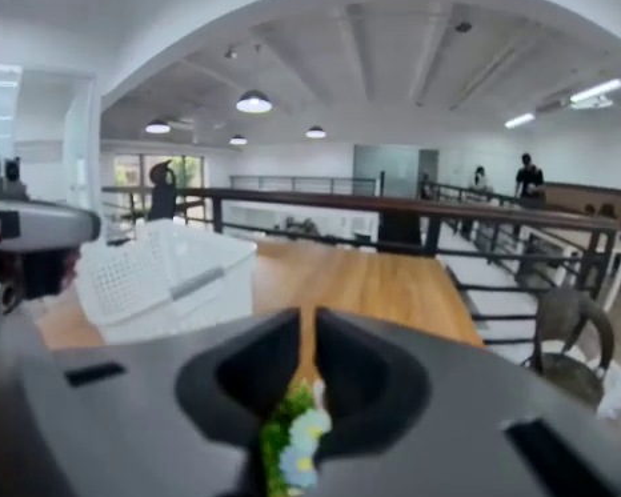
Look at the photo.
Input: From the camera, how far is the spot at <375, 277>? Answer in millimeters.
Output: 666 mm or so.
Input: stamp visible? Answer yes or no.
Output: no
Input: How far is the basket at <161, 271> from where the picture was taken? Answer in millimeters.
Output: Around 476 mm.
